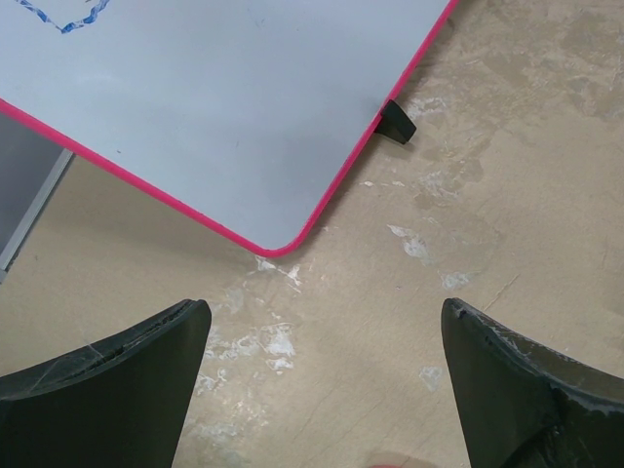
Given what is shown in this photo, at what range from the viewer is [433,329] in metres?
0.292

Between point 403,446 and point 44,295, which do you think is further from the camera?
point 44,295

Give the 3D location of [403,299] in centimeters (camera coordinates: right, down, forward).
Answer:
(6.7, 4.8, 29.9)

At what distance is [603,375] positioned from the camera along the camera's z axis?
7.7 cm

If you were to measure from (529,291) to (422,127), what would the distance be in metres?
0.145

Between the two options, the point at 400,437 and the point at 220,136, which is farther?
the point at 400,437

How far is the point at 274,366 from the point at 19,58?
233 millimetres

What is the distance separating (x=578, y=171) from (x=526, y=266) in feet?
0.268

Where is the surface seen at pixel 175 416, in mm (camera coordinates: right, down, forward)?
(-38, 52, 121)

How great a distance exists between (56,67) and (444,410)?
0.305 m

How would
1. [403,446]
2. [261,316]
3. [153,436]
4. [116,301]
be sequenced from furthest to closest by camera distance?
[116,301] > [261,316] > [403,446] > [153,436]

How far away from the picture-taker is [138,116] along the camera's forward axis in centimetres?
23.6

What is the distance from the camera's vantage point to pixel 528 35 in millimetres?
317

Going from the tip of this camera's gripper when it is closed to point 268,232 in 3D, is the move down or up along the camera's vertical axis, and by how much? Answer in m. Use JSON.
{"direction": "up", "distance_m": 0.027}

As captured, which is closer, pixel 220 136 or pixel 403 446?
pixel 220 136

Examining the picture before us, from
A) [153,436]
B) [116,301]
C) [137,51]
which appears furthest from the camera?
[116,301]

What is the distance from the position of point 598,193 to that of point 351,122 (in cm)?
18.6

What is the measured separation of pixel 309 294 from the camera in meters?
0.312

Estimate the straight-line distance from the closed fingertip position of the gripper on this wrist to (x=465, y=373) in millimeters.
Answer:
53

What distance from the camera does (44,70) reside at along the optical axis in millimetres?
213

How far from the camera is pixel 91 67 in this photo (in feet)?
0.724

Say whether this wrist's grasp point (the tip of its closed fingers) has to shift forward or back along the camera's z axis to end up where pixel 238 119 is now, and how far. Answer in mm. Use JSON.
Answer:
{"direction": "forward", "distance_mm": 111}

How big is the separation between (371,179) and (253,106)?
4.19 inches

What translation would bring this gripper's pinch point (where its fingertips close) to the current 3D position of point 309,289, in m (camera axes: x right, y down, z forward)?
(-0.005, 0.015, 0.165)

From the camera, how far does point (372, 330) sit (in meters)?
0.299

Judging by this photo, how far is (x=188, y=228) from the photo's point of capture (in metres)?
0.339

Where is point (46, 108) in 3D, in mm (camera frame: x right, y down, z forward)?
(-131, -62, 217)
